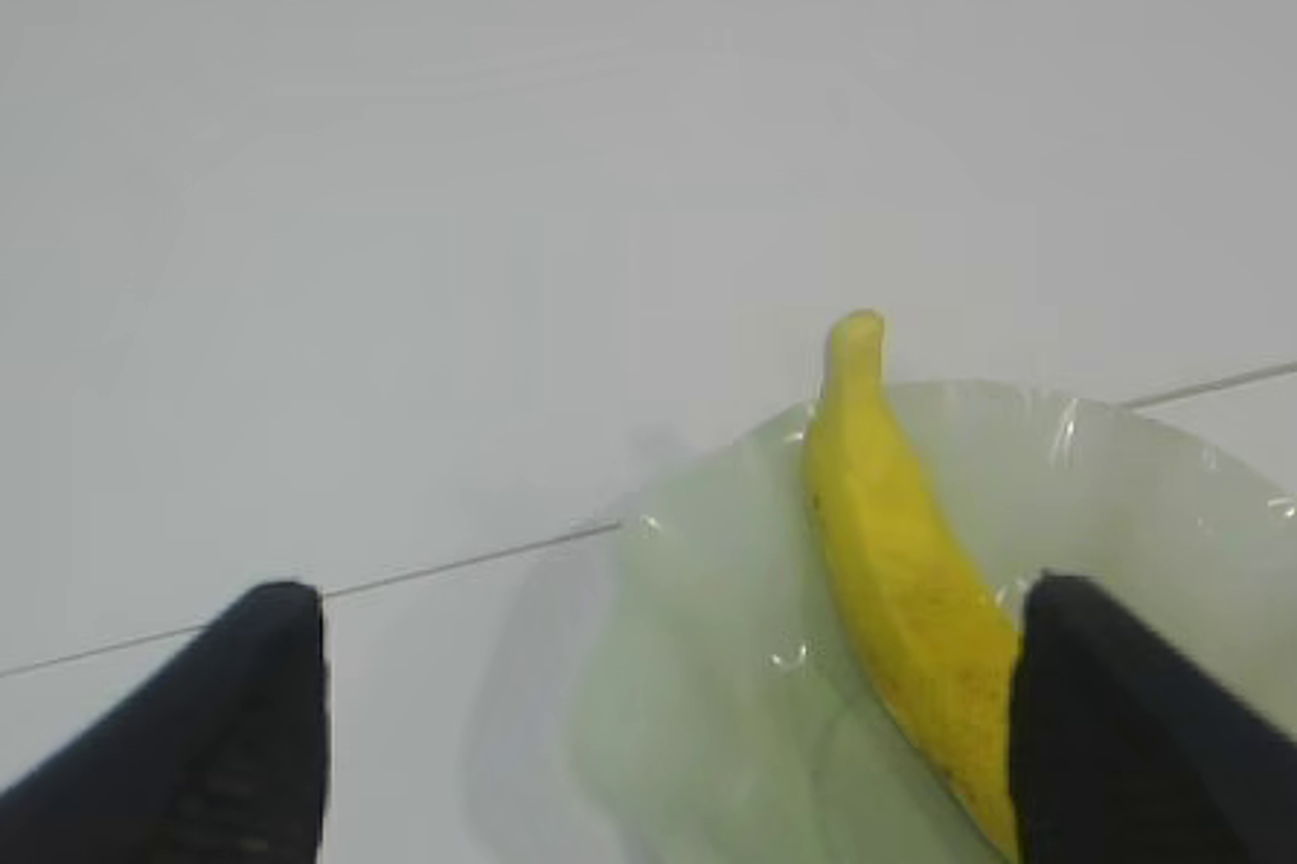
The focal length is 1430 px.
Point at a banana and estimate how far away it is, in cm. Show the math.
Position in the image: (917, 597)
Edge pixels: (848, 627), (979, 570)
Size in pixels = √((979 - 848)² + (627 - 570)²) = 143 px
Actual size ≈ 4.0 cm
Depth = focal length × actual size / size in pixels = 1430 × 4.0 / 143 = 40.0 cm
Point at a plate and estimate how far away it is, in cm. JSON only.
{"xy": [1281, 618], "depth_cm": 39.2}
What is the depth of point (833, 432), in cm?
40.8
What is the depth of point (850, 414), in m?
0.404
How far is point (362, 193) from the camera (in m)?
0.607
